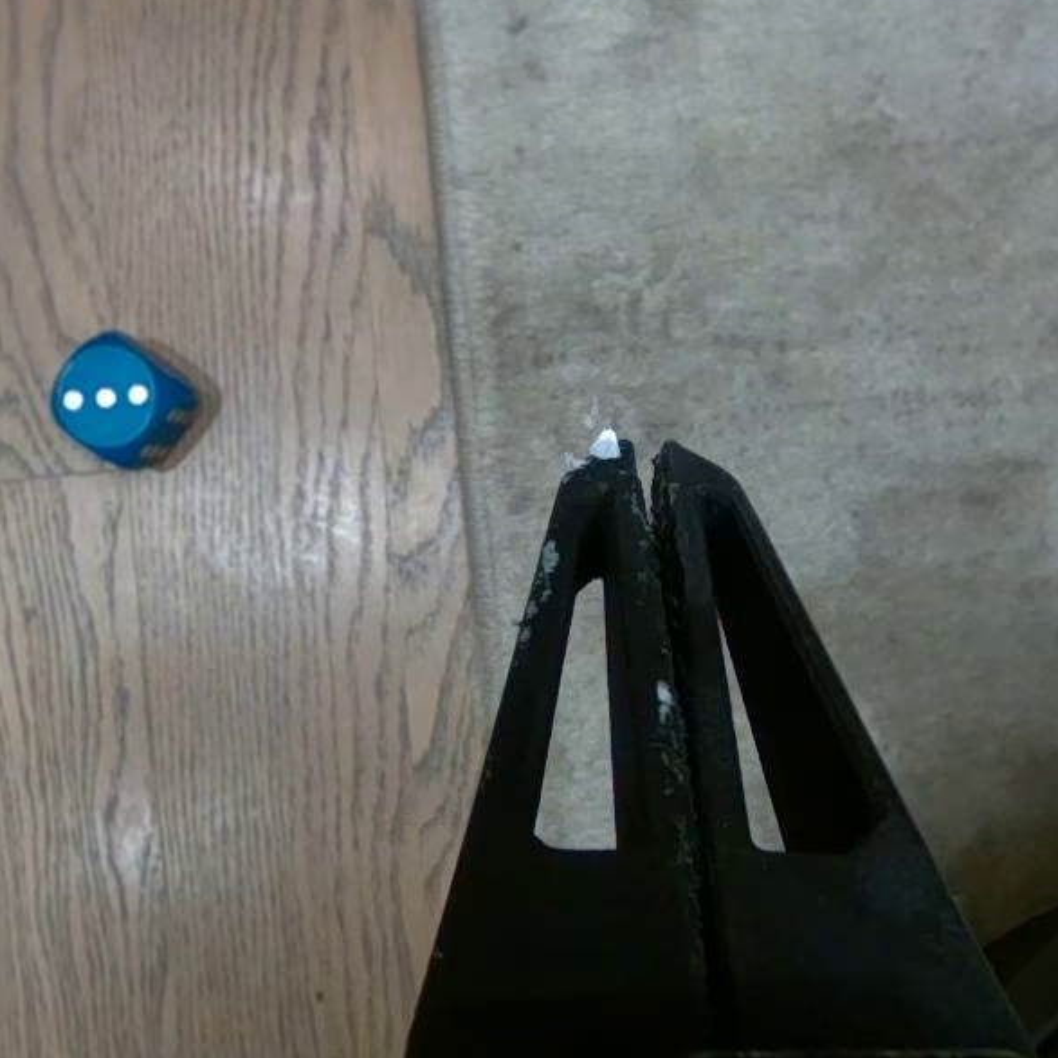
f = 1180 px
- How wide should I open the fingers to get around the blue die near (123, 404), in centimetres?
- Around 5.9 centimetres, I'd say.
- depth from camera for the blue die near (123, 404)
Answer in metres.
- 0.519 metres from the camera.
